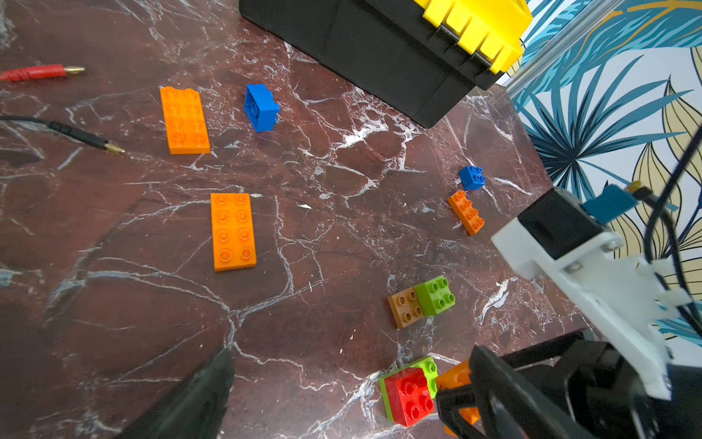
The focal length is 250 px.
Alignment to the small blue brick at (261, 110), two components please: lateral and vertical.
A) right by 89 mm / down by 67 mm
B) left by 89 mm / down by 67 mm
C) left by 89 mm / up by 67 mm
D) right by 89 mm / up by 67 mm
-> C)
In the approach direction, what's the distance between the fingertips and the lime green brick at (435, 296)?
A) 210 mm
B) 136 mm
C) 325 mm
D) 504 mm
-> B)
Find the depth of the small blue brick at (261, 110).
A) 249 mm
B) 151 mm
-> A)
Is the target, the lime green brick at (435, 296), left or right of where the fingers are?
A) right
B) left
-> A)
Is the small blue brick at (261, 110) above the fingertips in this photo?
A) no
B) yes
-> B)
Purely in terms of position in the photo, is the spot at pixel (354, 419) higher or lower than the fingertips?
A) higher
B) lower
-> B)
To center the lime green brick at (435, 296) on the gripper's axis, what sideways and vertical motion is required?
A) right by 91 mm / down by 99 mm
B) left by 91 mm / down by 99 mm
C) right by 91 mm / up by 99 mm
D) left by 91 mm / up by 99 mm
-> A)
